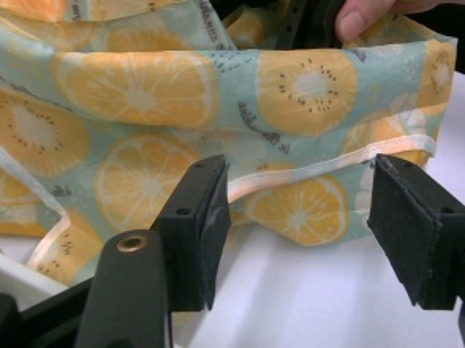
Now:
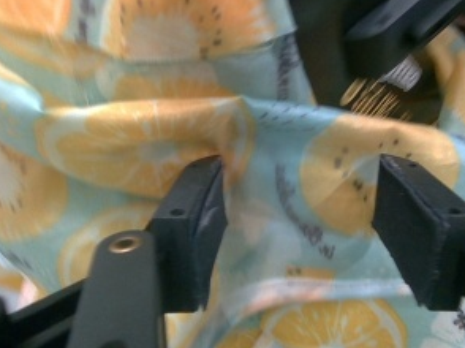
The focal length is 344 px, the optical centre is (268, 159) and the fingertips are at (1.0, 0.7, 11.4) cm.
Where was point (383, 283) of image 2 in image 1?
[325, 164]
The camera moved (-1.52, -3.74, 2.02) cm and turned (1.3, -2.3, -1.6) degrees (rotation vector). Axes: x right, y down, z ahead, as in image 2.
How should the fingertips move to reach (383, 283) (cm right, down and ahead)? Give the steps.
Match in image 1: (325, 164)
Lens distortion: small
Without the rotation = (325, 164) rotated by (-1.3, 2.3, 1.6) degrees = (339, 174)
Shift in y = 174 - 283 = -109 px
Pixels from centre = 174 - 159 = 15 px
Depth = (focal length * move down - pixels from centre * move ahead) / shift = (344 * (-3.74) - 15 * 2.02) / (-109) = (-1286.56 - 30.3) / (-109) = -1316.86 / (-109) = 12.1 cm
Right of the camera = (x - centre x) * depth / focal length = (383 - 268) * 12.1 / 344 = 4.0 cm
Down from the camera = (y - centre y) * depth / focal length = (283 - 159) * 12.1 / 344 = 4.4 cm
From the fingertips = (right, down, depth) - fingertips = (4.0, 4.4, 12.1) - (1.0, 0.7, 11.4) = (3.0, 3.7, 0.7) cm
Between the fingers? no
